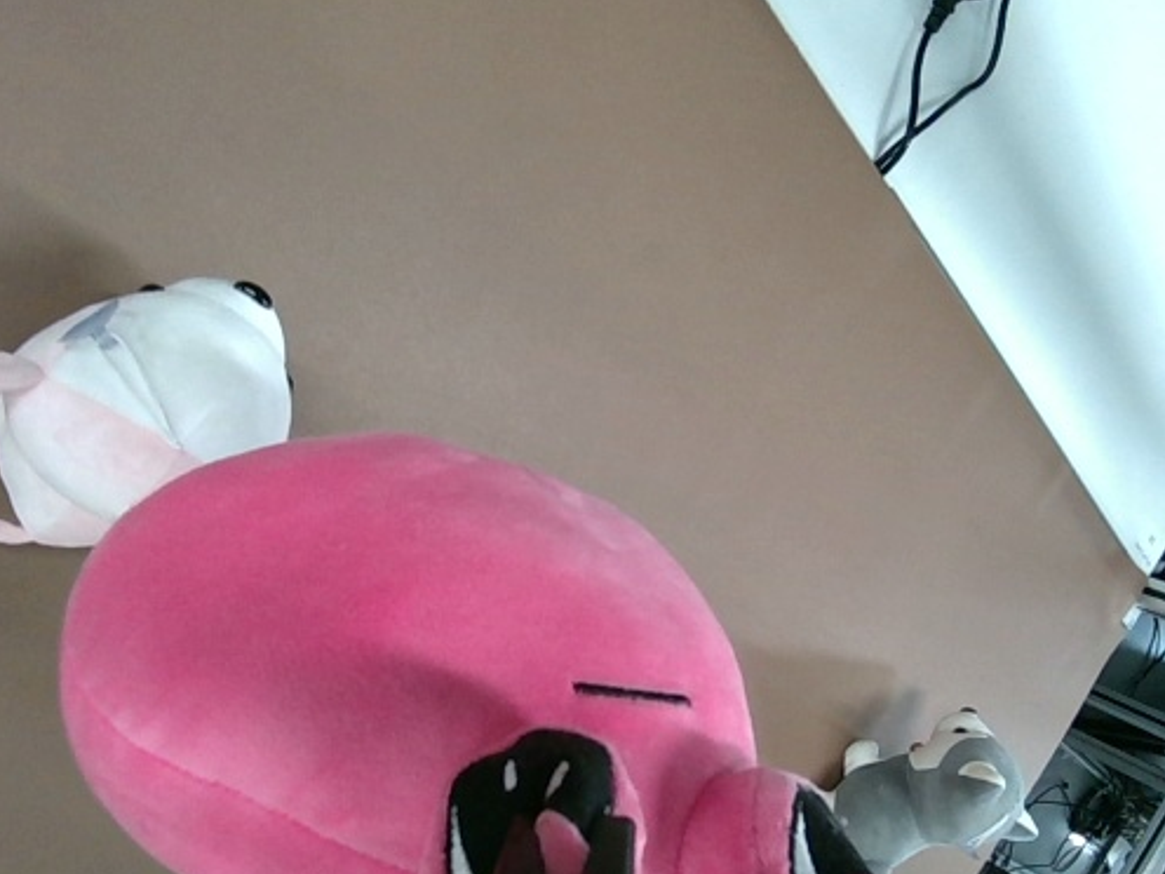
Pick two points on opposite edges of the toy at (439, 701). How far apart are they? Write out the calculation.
Physical size ≈ 15.2 cm
Opposite edges: (59, 683), (751, 717)
Size in the image = √((751 − 59)² + (717 − 683)²) = 693 px
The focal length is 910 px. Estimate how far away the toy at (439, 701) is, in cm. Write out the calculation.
Distance = focal length × physical size / size in the image = 910 × 15.2 / 693 = 20.0 cm
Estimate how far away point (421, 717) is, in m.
0.19
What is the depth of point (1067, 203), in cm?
85.0
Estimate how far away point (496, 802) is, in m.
0.16
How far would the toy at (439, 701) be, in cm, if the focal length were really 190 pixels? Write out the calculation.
Distance = focal length × physical size / size in the image = 190 × 15.2 / 693 = 4.2 cm
